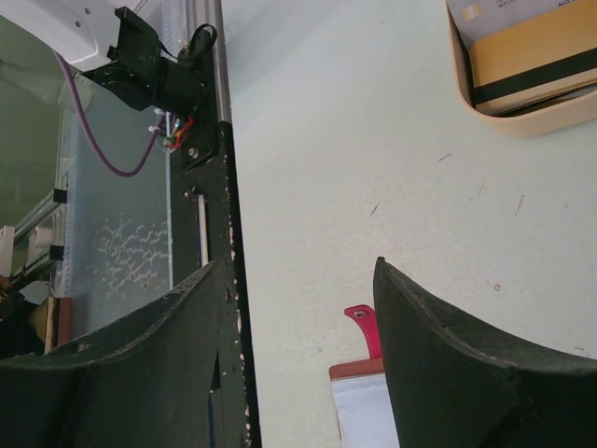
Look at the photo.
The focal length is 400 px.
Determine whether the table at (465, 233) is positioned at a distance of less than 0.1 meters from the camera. No
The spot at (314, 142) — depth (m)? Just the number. 0.404
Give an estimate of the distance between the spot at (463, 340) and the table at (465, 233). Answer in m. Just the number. 0.231
